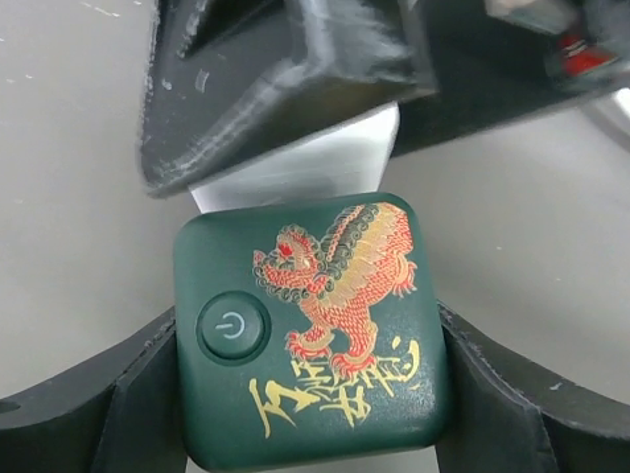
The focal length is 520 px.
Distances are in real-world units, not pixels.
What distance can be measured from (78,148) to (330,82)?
0.193m

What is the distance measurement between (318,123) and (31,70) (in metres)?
0.220

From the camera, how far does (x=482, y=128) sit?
0.526 ft

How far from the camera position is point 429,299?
0.110 metres

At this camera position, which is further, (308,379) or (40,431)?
(308,379)

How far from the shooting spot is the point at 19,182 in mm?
219

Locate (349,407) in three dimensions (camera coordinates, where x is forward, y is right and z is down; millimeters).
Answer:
(101, 7, 34)

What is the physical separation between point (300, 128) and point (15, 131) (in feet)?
0.664

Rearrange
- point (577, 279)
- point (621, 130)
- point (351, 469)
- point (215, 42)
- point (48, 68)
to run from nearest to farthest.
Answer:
point (215, 42) → point (351, 469) → point (577, 279) → point (621, 130) → point (48, 68)

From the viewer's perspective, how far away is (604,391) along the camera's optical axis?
183 millimetres

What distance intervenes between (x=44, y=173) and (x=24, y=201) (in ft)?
0.048

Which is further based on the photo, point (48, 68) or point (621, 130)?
point (48, 68)

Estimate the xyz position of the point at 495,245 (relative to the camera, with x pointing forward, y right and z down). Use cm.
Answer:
(20.4, 7.1, 0.3)

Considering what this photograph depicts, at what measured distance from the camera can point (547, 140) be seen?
0.720 feet

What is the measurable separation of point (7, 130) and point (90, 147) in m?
0.041

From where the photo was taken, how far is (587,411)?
2.83 inches

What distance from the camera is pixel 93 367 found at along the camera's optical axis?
95mm

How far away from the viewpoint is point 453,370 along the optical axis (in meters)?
0.110

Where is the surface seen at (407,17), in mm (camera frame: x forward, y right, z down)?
(74, 13, -31)

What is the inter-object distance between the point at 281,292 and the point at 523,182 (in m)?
0.143

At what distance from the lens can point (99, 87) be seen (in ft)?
0.774

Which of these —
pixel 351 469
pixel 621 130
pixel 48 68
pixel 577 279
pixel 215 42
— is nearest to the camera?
pixel 215 42
